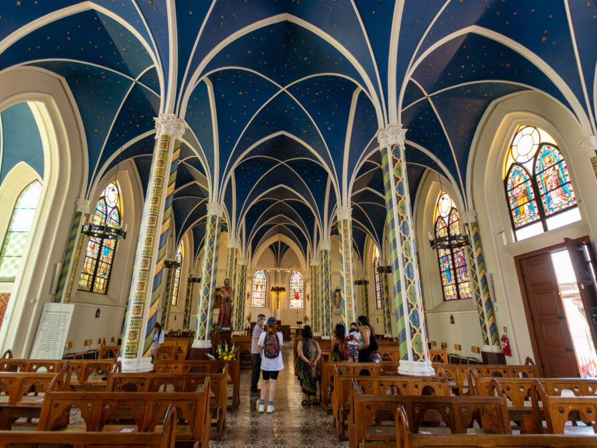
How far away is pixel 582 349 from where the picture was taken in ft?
25.5

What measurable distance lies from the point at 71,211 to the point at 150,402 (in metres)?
9.69

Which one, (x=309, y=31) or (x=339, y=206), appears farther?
(x=339, y=206)

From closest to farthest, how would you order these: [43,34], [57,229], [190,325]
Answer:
[43,34] < [57,229] < [190,325]

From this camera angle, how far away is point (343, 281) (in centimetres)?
1004

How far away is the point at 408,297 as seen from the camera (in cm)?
590

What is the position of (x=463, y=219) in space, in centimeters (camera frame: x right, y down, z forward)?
(570, -14, 1102)

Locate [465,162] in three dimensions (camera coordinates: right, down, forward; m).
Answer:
(5.67, -2.08, 10.86)

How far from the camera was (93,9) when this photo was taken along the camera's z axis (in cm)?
691

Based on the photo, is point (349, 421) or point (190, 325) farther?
point (190, 325)

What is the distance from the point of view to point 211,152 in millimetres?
10762

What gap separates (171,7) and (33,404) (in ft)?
23.8

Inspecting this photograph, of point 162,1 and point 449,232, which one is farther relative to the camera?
point 449,232

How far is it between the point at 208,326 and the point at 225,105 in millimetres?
7005

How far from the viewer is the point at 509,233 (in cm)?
977

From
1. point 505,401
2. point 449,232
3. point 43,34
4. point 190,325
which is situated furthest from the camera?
point 190,325

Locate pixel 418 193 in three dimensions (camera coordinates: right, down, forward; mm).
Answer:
(5491, -1387, 14532)

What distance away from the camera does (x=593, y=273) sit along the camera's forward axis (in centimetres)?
689

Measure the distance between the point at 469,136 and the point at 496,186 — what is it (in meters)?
1.82

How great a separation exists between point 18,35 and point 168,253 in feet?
40.7

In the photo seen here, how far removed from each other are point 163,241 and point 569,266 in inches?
388

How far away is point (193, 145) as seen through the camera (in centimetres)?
1083

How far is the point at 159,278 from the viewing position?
5753mm
